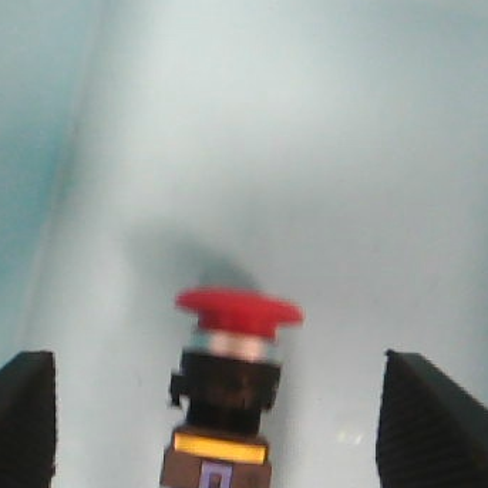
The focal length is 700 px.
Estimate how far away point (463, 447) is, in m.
0.086
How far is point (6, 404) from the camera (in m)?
0.093
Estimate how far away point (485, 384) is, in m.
0.242
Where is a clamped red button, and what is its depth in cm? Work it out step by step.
Pixel: (232, 310)
Endpoints: (175, 302), (300, 321)
Size in the image = √((300 − 175)² + (321 − 302)²) = 126 px
Physical size ≈ 4.0 cm
Distance = focal length × physical size ÷ size in the image = 700 × 4.0 ÷ 126 = 22.2 cm
